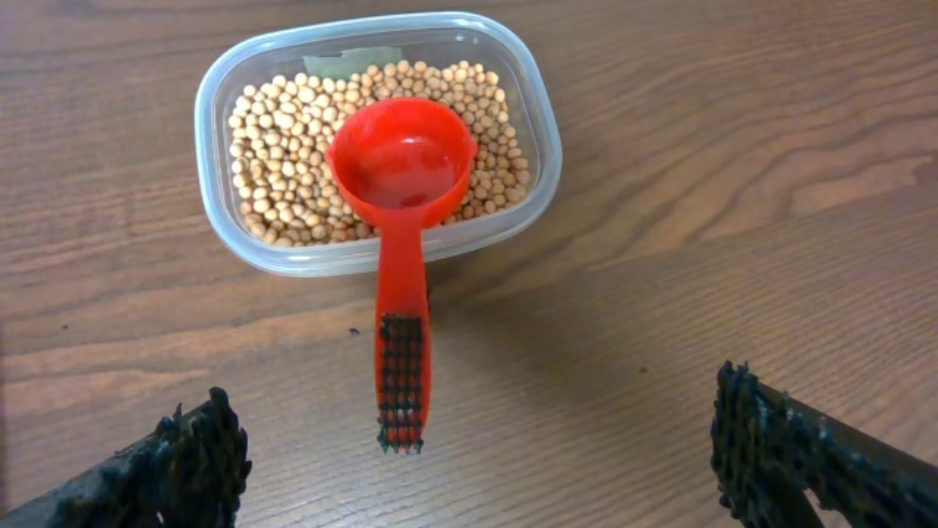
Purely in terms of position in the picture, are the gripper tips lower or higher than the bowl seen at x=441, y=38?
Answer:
lower
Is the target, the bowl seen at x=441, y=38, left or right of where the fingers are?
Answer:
left
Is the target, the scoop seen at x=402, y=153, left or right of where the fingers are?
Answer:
left
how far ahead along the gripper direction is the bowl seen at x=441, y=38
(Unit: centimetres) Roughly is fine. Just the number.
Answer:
19
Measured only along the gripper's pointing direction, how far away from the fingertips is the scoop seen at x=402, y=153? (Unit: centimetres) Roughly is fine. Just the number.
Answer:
17
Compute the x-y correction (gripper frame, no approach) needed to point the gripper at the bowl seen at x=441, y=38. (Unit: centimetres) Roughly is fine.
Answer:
left 1; up 7
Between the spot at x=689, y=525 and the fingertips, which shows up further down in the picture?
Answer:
the spot at x=689, y=525
